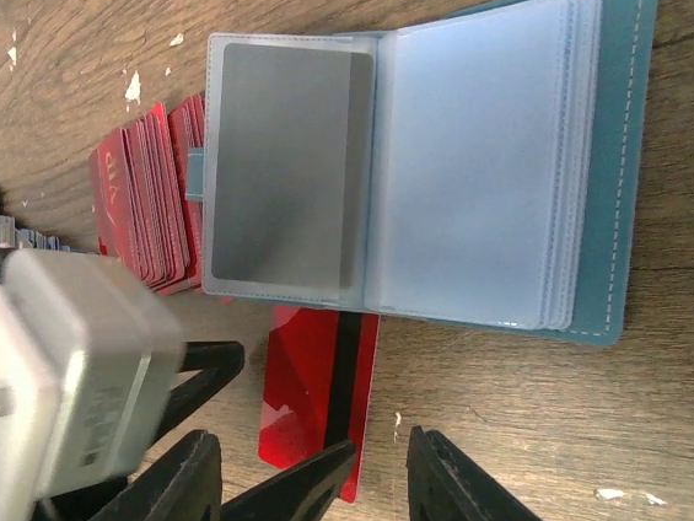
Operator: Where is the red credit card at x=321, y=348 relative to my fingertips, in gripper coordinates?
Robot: Right: 0.1in, down: 1.5in and forward: 4.0in
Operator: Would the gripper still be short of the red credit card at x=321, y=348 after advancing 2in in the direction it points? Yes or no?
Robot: Yes
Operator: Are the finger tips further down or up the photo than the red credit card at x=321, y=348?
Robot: Down
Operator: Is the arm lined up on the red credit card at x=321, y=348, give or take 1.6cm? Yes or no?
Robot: No
